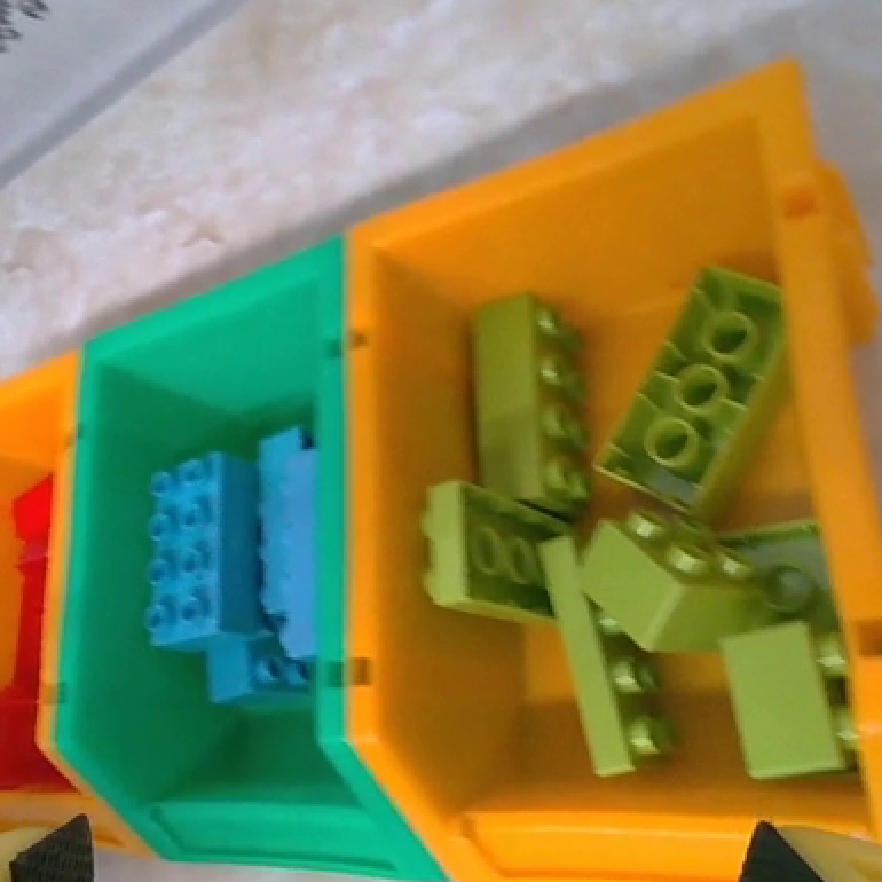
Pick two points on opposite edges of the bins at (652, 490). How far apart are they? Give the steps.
Actual span ~ 11.8 cm
Opposite edges: (350, 526), (867, 465)
Span in pixels = sqrt((867 - 350)**2 + (526 - 465)**2) = 521 px
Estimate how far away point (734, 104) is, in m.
0.19
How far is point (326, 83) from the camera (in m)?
0.39
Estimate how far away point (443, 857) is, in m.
0.24
